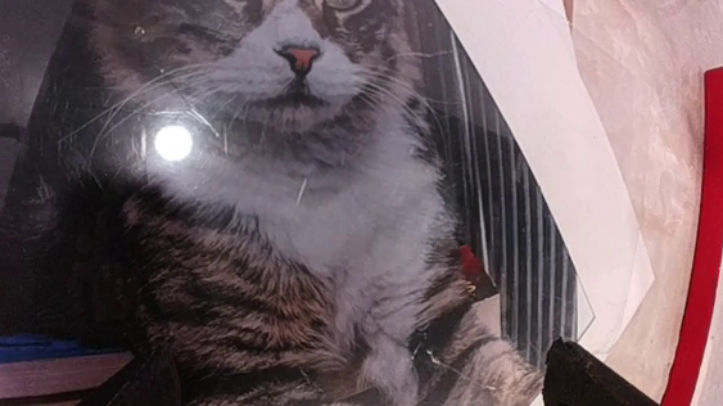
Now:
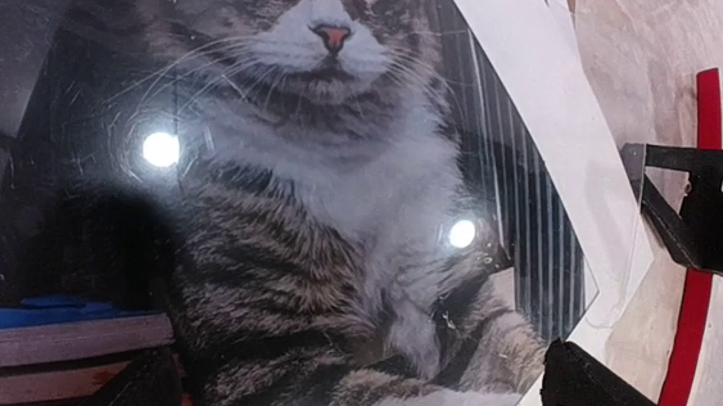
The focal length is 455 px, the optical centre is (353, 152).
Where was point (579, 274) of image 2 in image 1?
[572, 301]
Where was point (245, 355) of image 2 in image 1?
[213, 391]
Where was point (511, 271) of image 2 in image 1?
[497, 299]
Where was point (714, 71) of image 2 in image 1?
[722, 69]
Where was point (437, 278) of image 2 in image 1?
[414, 309]
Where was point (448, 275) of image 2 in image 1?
[427, 306]
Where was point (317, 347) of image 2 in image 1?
[287, 382]
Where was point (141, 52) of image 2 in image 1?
[96, 86]
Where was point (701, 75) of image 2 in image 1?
[709, 74]
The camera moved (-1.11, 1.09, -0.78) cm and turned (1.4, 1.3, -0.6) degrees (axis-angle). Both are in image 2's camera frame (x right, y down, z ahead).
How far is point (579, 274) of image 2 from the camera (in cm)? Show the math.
In image 1: (572, 301)
Lens distortion: too large to triangulate
Depth by eye ≈ 17.0 cm
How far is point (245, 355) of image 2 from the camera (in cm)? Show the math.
In image 1: (213, 391)
Lens distortion: too large to triangulate
Depth by eye ≈ 10.7 cm
